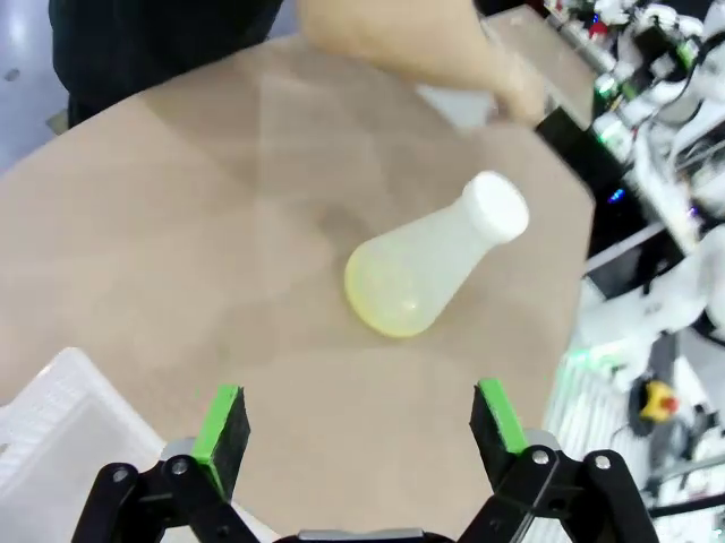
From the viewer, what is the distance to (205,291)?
0.326 meters

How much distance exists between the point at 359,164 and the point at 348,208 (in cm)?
7.3

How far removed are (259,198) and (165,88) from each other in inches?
7.14

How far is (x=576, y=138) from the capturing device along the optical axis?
1491 mm

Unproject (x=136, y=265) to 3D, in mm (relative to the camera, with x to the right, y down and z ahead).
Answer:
(-185, -12, 305)

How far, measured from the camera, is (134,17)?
0.303 m

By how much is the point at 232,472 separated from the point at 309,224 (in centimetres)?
31.3

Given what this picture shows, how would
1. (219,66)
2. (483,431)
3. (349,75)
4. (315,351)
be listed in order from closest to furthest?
(483,431), (315,351), (219,66), (349,75)

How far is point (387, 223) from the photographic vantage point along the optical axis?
0.454 m

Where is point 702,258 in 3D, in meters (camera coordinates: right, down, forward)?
(0.617, -0.039, 0.555)

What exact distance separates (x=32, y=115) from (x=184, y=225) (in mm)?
1391

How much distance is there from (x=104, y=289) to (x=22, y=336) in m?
0.081

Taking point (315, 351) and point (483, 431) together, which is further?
point (315, 351)

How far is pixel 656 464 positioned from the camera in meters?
0.713

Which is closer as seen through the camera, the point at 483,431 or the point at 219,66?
the point at 483,431

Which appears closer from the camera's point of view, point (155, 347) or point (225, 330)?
point (155, 347)

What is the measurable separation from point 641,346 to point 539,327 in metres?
0.362

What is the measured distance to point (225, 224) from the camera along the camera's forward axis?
0.360 meters

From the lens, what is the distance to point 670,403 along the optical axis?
69.7 cm

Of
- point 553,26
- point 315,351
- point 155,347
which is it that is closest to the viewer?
point 155,347

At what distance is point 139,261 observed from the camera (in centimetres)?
30.7

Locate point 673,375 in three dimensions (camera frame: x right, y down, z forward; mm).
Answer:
(837, 254, 851)

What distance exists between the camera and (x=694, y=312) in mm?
574
